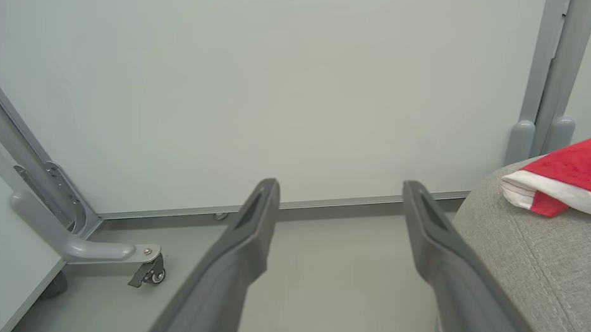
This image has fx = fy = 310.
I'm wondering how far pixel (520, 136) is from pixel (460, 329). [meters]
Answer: roughly 0.582 m
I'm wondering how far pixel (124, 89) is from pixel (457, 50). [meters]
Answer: roughly 0.571 m
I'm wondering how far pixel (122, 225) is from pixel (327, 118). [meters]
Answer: roughly 0.646 m
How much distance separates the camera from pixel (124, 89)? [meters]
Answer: roughly 0.582 m
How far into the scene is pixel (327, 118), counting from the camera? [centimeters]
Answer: roughly 55.7 cm
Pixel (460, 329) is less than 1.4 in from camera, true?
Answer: nope
